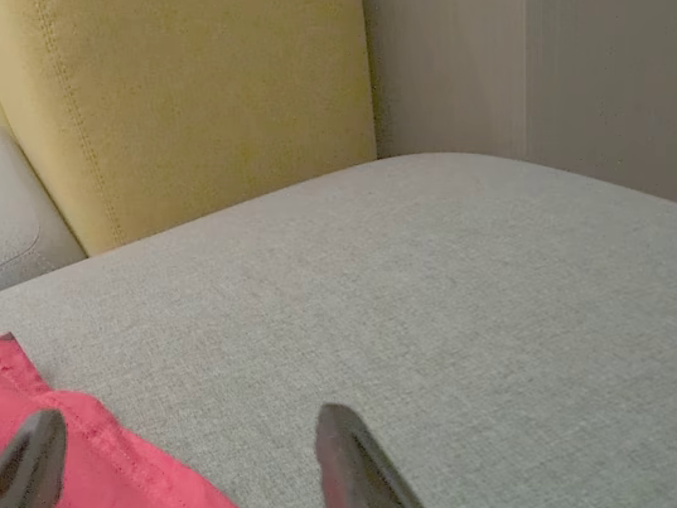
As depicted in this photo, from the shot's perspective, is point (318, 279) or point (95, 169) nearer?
point (318, 279)

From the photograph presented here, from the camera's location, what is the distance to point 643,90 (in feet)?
2.00

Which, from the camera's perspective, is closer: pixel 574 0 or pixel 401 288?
pixel 401 288

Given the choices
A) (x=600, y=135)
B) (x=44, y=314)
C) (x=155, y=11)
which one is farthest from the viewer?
(x=600, y=135)

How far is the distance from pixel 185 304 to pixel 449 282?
0.13 metres

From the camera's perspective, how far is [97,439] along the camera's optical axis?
219 mm

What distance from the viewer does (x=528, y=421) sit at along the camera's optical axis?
8.80 inches

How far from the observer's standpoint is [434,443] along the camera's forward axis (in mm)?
216

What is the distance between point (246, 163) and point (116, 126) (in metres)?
0.13

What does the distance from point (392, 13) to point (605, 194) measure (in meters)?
0.31

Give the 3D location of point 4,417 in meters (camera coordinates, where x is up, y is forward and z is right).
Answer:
(-0.062, 0.218, -0.130)

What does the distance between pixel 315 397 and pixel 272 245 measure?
0.15 m

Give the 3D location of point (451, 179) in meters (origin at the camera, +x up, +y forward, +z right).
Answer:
(0.045, 0.447, 0.070)

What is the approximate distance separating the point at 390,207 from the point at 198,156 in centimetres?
24.1

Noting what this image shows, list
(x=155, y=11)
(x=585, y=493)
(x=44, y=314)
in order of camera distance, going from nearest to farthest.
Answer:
(x=585, y=493) < (x=44, y=314) < (x=155, y=11)

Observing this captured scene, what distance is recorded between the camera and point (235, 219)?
1.453 feet

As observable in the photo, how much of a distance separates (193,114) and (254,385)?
37.2cm

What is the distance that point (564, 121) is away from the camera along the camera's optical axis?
1.875 feet

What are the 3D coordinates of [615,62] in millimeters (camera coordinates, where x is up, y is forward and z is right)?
(144, 581, 209)

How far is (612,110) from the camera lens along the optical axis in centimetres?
59.4

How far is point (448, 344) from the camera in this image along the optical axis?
0.27 metres

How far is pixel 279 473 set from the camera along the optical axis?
0.675 feet

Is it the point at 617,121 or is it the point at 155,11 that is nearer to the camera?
the point at 155,11
